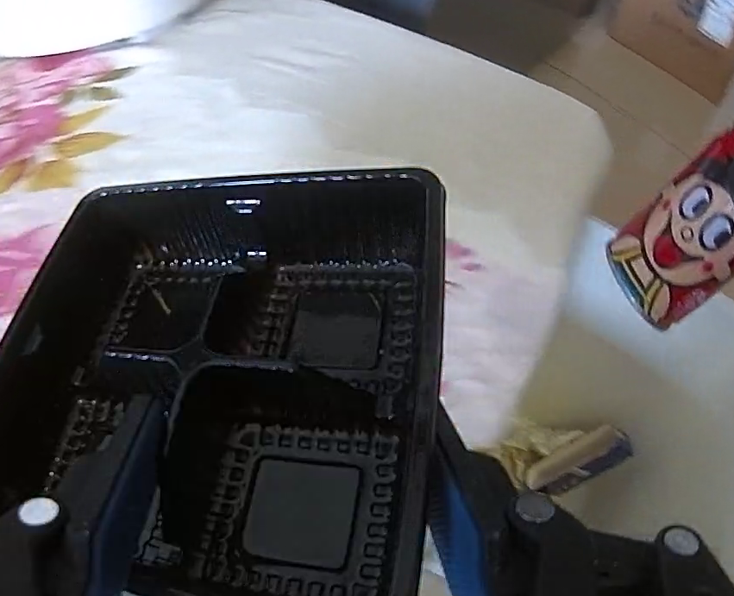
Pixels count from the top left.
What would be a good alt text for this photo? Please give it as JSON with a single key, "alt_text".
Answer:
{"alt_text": "A black compartmented plastic tray held between gripper jaws above a flower-patterned tablecloth"}
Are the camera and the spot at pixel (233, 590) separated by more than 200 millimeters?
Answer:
No.
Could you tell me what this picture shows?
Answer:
A gripper is holding a black plastic tray with divided compartments over a table with a floral cloth, with a red can with a cartoon face off to the right.
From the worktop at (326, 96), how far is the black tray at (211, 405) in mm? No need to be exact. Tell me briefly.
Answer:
Somewhere around 231 millimeters.
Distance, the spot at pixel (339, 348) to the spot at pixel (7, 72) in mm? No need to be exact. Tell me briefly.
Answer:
I get 334 millimeters.
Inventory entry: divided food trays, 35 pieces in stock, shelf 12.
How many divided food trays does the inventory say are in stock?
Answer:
The inventory lists 35 pieces in stock.
